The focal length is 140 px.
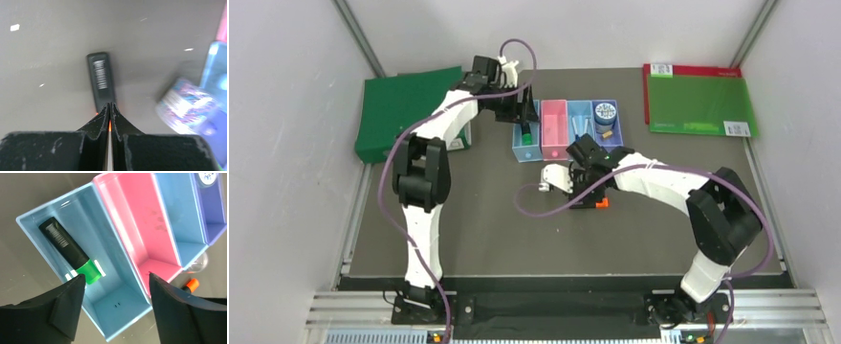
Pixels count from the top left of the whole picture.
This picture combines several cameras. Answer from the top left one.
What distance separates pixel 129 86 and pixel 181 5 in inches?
4.08

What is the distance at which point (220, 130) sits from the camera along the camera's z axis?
17.7 cm

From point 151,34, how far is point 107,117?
0.103 m

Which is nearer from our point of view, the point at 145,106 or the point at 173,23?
the point at 173,23

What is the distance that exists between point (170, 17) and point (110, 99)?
111 millimetres

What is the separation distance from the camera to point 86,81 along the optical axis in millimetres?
165

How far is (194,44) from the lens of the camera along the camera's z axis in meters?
0.165

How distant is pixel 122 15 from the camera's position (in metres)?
0.136

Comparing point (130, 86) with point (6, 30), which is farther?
point (130, 86)

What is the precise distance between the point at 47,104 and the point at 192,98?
0.557 feet

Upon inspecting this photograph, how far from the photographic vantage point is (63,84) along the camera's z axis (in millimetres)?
162

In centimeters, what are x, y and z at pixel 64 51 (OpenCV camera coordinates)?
(-5.1, -3.6, 14.4)

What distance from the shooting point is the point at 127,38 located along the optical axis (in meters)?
0.148

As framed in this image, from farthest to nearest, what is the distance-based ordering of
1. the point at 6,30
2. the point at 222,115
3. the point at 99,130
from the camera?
the point at 222,115
the point at 6,30
the point at 99,130

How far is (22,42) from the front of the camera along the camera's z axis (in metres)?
0.133

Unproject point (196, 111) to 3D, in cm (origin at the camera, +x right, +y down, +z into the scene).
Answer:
(9.4, 2.8, 15.5)

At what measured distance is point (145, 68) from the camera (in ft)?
0.558

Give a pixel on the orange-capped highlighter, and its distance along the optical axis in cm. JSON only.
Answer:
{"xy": [101, 76], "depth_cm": 15.4}
